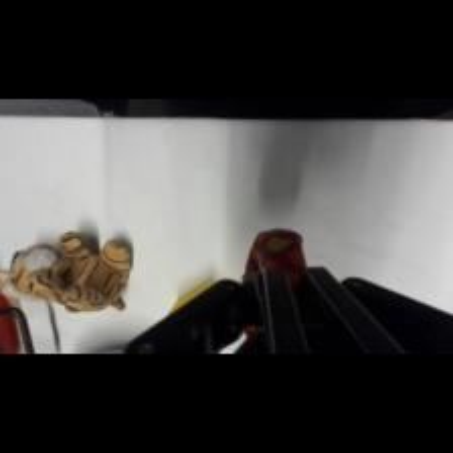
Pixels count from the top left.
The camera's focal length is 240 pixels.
is the tan toy thinner than 6.4cm across
[A] No
[B] Yes
Answer: [A]
